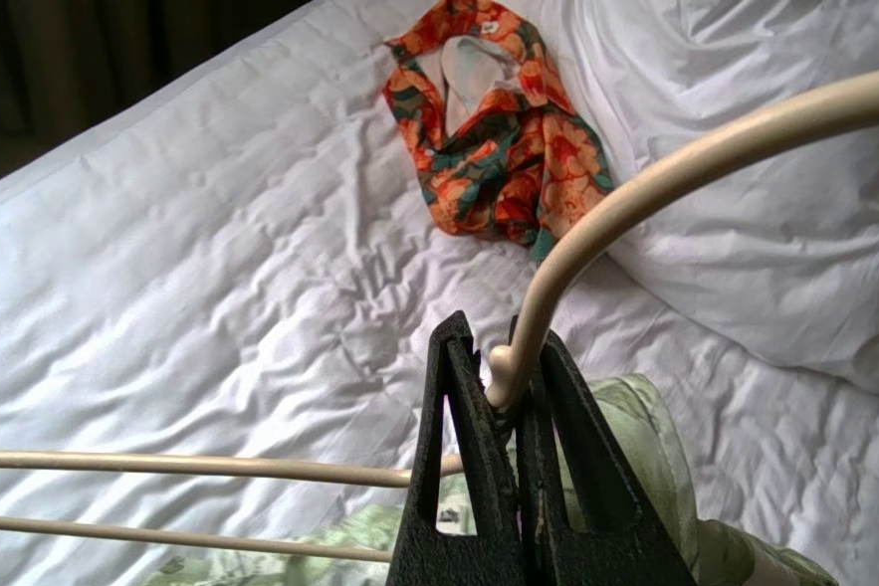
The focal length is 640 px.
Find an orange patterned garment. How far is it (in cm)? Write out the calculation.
Pixel: (502, 142)
Edge pixels: (417, 171), (564, 89)
Size in pixels = sqrt((564 - 417)**2 + (171 - 89)**2) = 168 px
Actual size ~ 22.0 cm
Depth = focal length * actual size / size in pixels = 640 * 22.0 / 168 = 83.8 cm
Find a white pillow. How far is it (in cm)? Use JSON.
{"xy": [820, 257], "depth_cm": 75.2}
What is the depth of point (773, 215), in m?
0.745
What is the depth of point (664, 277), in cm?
82.8
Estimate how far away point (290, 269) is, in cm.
73.8
